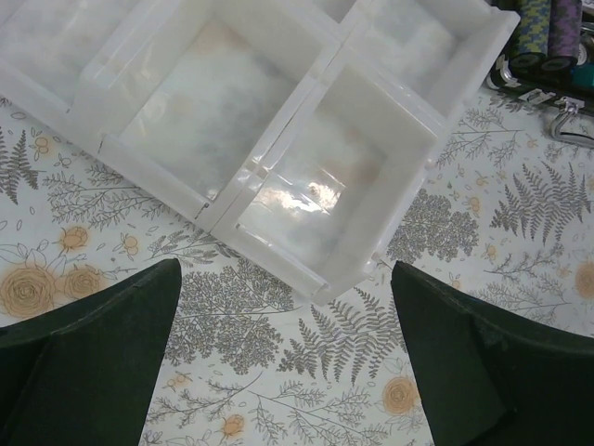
In this image, is the white tray located at (288, 123) less than 10 inches from the tips of the fingers? Yes or no?
Yes.
